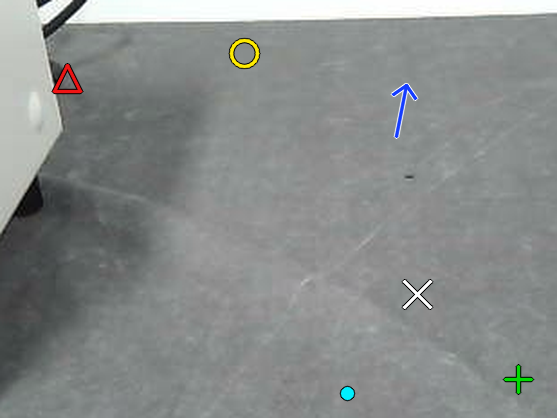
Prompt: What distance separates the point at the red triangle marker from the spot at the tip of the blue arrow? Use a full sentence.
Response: The point at the red triangle marker and the spot at the tip of the blue arrow sit about 239 millimetres from each other.

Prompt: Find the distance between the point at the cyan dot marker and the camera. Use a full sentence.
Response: The depth of the point at the cyan dot marker is 299 millimetres.

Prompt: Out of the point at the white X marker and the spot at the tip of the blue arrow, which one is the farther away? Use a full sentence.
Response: Between the point at the white X marker and the spot at the tip of the blue arrow, the object deeper in the scene is the spot at the tip of the blue arrow.

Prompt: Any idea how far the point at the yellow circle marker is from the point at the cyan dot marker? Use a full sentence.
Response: The distance of the point at the yellow circle marker from the point at the cyan dot marker is about 387 millimetres.

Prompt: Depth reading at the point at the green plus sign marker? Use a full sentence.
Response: The picture puts the point at the green plus sign marker at a depth of 301 millimetres.

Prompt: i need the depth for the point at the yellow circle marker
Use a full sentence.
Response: Relative to the camera, the point at the yellow circle marker sits at a depth of 634 millimetres.

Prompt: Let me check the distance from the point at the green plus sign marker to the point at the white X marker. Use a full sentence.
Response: As the crow flies, the point at the green plus sign marker to the point at the white X marker is 65 millimetres.

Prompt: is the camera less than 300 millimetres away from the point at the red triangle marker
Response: No

